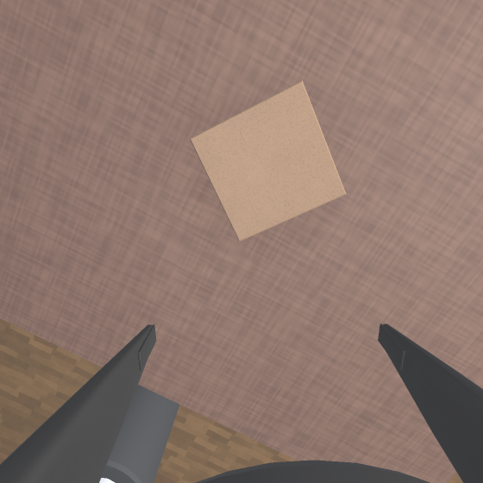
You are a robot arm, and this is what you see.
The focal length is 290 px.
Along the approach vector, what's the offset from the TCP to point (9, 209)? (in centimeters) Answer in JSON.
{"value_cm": 11.7}
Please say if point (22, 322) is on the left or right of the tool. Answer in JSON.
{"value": "left"}
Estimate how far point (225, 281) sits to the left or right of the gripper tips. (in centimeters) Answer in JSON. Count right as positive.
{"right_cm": -2.7}
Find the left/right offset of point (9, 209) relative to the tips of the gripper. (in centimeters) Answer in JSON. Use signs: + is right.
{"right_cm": -20.8}
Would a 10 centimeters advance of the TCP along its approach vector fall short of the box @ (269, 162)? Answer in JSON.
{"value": false}
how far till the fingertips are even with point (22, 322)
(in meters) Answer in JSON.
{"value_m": 0.114}
